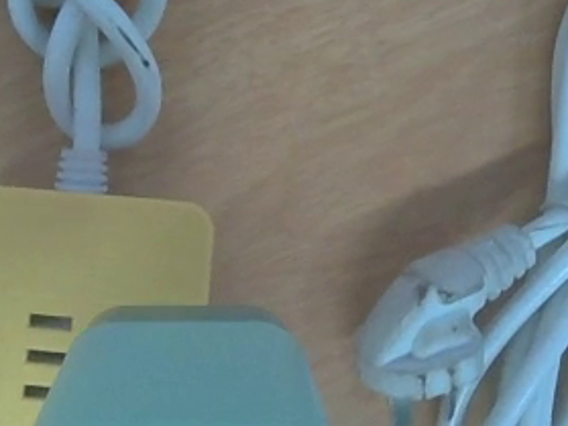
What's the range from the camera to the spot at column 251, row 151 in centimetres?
Estimated at 23.4 cm.
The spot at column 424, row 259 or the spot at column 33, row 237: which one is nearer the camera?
Looks like the spot at column 33, row 237.
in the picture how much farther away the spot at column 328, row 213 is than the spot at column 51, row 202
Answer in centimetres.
Around 10.2 cm, I think.
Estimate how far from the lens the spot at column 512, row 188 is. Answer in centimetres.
Roughly 24.8 cm from the viewpoint.
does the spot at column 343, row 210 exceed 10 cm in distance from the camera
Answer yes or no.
Yes
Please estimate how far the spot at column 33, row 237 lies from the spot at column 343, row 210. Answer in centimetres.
About 12.0 cm.
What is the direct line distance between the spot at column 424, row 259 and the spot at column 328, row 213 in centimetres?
Looks like 3.2 cm.
